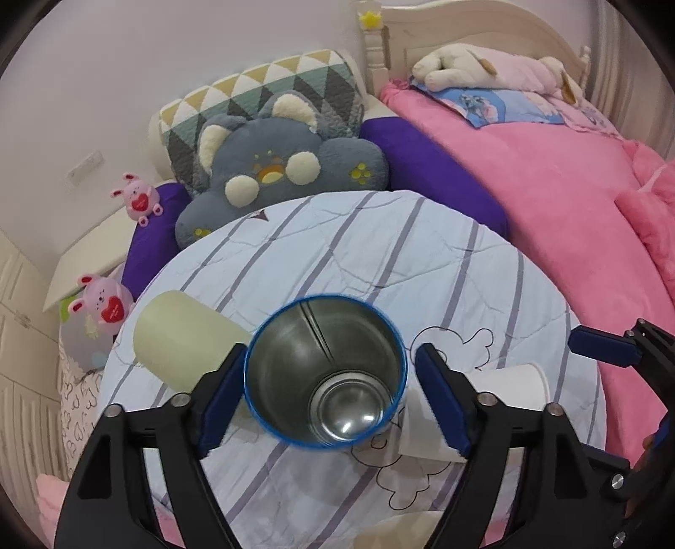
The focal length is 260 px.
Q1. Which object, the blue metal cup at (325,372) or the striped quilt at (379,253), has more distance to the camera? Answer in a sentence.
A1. In terms of distance to the camera, between the blue metal cup at (325,372) and the striped quilt at (379,253) the larger belongs to the striped quilt.

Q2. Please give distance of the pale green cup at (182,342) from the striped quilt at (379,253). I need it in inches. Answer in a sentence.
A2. The striped quilt at (379,253) lies at a distance from the pale green cup at (182,342) of about 7.4in.

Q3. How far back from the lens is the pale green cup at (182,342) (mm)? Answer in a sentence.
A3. Along the camera's viewing axis, the pale green cup at (182,342) is 154mm out.

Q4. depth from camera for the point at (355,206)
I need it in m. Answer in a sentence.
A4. From the viewpoint of this photo, the point at (355,206) is 0.285m away.

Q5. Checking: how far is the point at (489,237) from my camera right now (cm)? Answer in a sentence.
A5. From the viewpoint of this photo, the point at (489,237) is 23.9cm away.

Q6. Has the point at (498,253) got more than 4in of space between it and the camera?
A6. yes

